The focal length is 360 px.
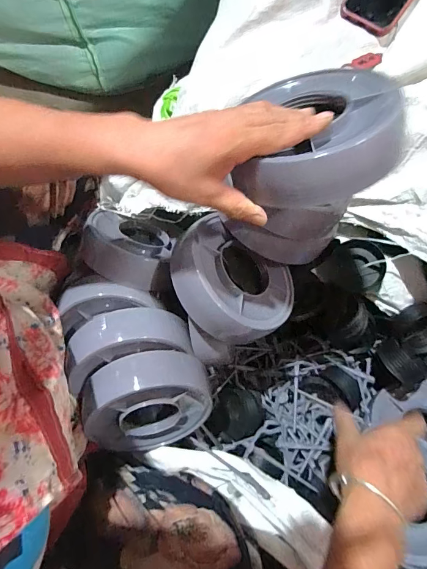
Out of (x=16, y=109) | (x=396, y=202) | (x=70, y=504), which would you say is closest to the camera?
(x=16, y=109)

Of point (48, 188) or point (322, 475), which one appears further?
point (322, 475)

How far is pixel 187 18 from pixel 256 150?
0.755 m

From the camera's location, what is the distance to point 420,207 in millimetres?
465

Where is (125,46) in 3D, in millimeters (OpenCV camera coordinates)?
(-212, -576, 808)

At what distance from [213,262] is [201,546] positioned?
0.254 m

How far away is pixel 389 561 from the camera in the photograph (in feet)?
0.963

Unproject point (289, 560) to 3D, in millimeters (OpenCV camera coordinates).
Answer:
(92, 335, 479)

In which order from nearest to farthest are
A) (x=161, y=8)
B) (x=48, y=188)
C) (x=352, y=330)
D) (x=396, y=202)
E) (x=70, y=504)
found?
(x=70, y=504), (x=48, y=188), (x=396, y=202), (x=352, y=330), (x=161, y=8)

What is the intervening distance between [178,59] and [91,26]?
0.217m

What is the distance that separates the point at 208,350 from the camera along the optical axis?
46.2 centimetres

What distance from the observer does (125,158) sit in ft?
0.859

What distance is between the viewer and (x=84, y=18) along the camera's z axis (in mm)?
734

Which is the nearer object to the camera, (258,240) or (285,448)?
(258,240)

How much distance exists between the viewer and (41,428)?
283mm

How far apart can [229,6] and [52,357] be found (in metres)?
0.526

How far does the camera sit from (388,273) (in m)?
0.517

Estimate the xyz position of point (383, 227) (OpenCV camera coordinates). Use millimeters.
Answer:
(231, -80, 487)

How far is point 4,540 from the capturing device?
0.222 meters

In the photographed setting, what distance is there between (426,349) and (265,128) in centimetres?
44.8

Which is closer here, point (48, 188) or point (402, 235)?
point (48, 188)

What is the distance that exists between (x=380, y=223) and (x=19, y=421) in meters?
0.464

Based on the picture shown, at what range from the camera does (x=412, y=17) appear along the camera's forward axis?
460 millimetres
